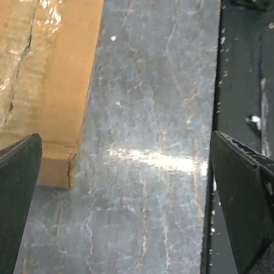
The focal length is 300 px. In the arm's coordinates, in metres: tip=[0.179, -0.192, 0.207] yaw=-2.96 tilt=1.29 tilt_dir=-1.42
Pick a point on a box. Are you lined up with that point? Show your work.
Box: pixel (26, 50)
Where the gripper would land if it went straight down: (110, 191)
Gap right in the image ~ -0.074 m
Gap up in the image ~ 0.091 m
Image right, in the arm's axes = (cos(yaw), sin(yaw)) = (cos(-2.96), sin(-2.96)) = (-0.984, -0.181)
Image up, in the arm's axes = (-sin(yaw), cos(yaw)) = (0.181, -0.984)
Move = gap right * image right + gap up * image up = -0.074 * (-0.984, -0.181) + 0.091 * (0.181, -0.984) = (0.089, -0.076) m
Target = tip + move = (0.179, -0.192) + (0.089, -0.076) = (0.268, -0.268) m
Distance to move = sqrt(0.089**2 + (-0.076)**2) = 0.117 m
Lined up (within 0.02 m)? 0.117 >= 0.02, so no
